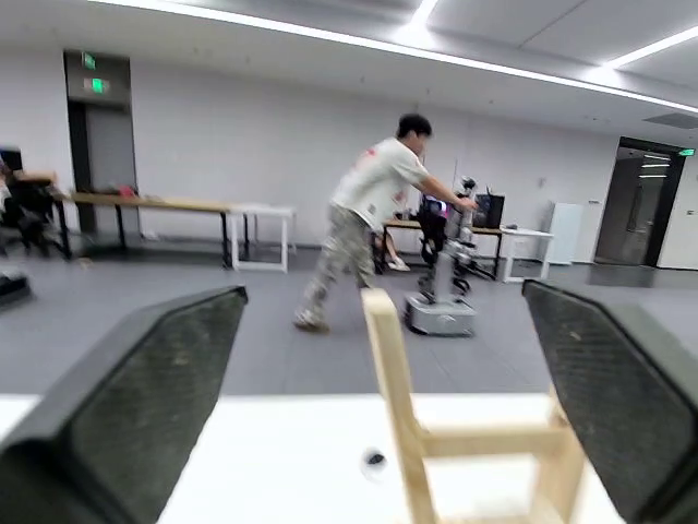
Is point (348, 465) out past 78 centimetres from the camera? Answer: No
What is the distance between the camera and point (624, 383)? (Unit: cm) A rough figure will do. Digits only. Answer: 6
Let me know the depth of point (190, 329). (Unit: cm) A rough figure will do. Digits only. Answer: 7
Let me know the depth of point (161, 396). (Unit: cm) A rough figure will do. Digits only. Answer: 6
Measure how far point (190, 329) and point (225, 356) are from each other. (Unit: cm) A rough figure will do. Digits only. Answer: 2
